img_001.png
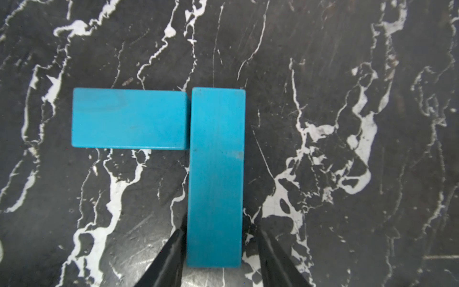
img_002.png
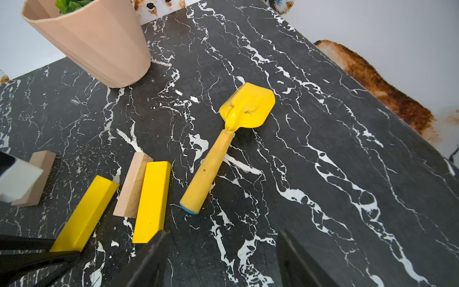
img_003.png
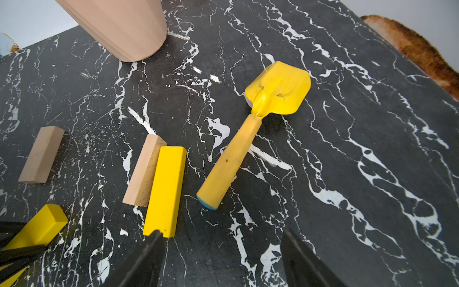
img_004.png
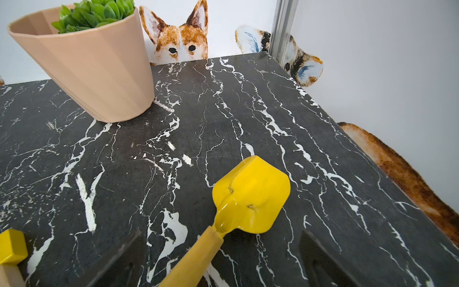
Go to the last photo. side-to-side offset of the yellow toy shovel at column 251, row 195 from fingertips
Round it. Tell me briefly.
About 1 in right.

